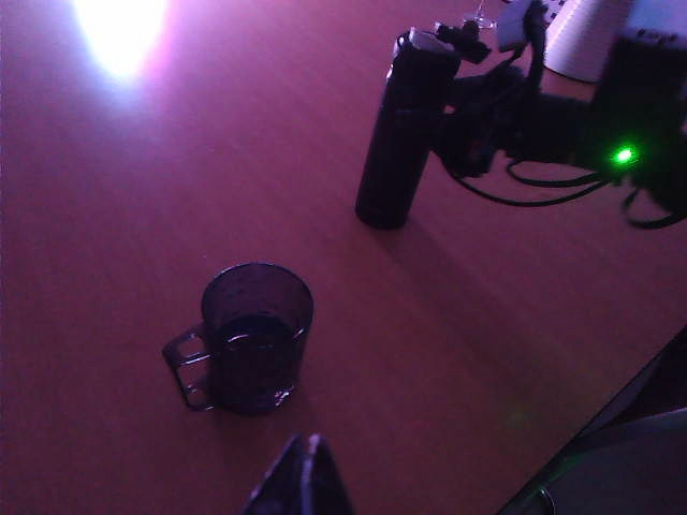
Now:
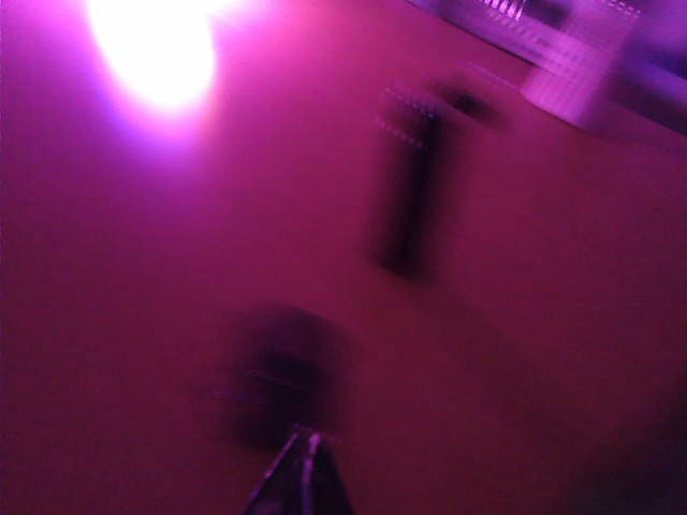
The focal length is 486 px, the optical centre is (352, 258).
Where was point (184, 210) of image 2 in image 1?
[139, 155]
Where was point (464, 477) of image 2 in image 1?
[441, 436]
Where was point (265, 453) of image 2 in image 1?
[233, 416]
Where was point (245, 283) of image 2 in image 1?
[209, 236]
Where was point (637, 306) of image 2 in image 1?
[614, 259]
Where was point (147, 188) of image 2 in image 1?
[97, 129]
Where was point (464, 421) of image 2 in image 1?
[441, 378]
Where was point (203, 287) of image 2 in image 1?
[162, 239]
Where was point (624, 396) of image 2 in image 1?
[600, 351]
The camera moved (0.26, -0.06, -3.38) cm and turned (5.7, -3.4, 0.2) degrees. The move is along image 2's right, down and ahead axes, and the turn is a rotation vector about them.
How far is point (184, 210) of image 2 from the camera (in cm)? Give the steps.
Same point in image 1: (139, 155)
Lens distortion: small
With the camera's turn undone = (139, 155) rotated by (-5.7, 3.4, -0.2) degrees = (175, 207)
Parallax in x = 175 − 184 = -9 px, too small to triangulate
Depth by eye ≈ 63.9 cm
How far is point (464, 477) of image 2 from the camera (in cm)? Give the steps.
Same point in image 1: (441, 436)
Lens distortion: small
With the camera's turn undone = (441, 436) rotated by (-5.7, 3.4, -0.2) degrees = (477, 496)
Parallax in y = 496 − 477 = 19 px
Pixels from centre = 496 − 258 = 238 px
Depth = (focal length × move down − pixels from centre × move ahead) / parallax = (486 × (-0.06) − 238 × (-3.38)) / 19 = (-29.16 − (-804.44)) / 19 = 775.28 / 19 = 40.8 cm
